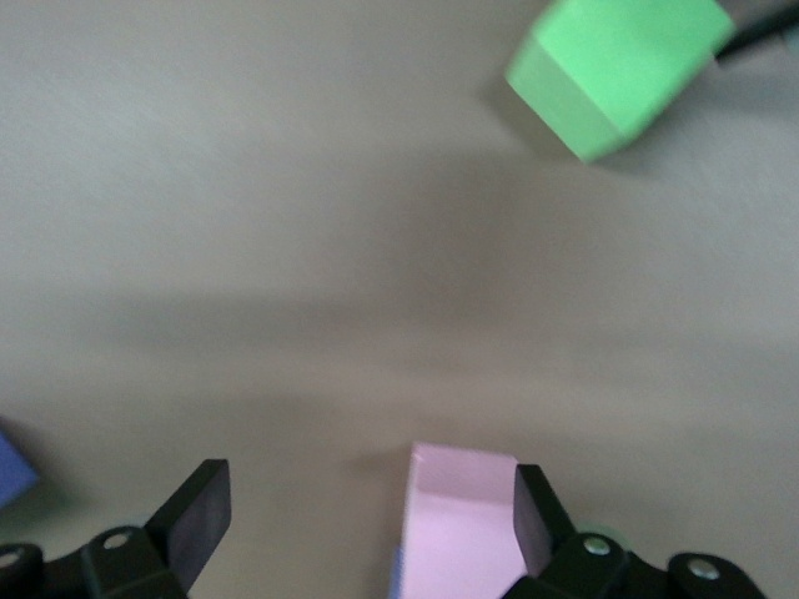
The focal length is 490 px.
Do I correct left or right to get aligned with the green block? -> right
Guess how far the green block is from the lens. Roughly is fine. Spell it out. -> twenty centimetres
